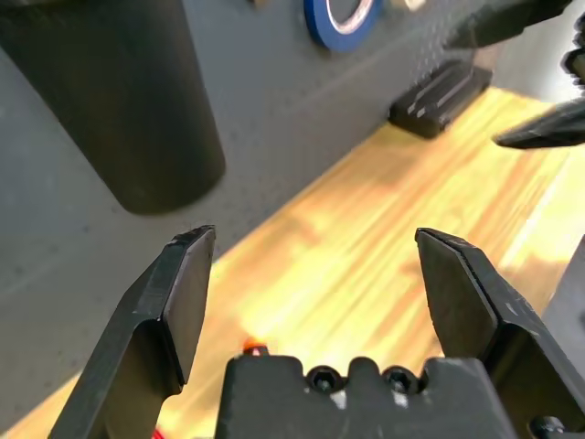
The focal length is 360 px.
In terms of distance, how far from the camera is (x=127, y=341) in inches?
2.82

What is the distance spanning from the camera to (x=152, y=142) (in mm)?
152

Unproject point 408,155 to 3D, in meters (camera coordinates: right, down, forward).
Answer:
(0.168, -0.093, 0.508)

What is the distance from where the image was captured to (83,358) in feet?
1.075

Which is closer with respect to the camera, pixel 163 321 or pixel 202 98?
pixel 163 321

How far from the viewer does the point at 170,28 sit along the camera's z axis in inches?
5.35

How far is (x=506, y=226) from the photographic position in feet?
1.349

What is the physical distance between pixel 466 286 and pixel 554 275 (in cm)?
35.8

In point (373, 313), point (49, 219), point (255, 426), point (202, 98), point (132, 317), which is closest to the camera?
point (255, 426)

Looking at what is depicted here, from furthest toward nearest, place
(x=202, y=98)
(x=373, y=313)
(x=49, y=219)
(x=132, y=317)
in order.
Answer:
(x=373, y=313) > (x=49, y=219) > (x=202, y=98) > (x=132, y=317)

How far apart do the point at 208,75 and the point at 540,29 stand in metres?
0.931

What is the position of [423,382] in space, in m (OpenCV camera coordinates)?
(0.023, 0.027, 0.060)

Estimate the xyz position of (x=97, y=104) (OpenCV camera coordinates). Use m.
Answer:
(-0.073, -0.044, 0.137)

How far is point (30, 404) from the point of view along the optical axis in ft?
1.012

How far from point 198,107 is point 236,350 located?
0.810ft

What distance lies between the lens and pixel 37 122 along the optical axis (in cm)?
21.1

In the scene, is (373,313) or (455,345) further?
(373,313)

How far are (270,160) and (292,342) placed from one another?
18.9 centimetres

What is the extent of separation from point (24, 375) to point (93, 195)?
0.164 meters

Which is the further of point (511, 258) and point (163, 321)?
point (511, 258)

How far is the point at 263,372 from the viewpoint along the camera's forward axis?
60 millimetres

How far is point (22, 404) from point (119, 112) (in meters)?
0.301

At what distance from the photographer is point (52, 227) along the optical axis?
0.248 m
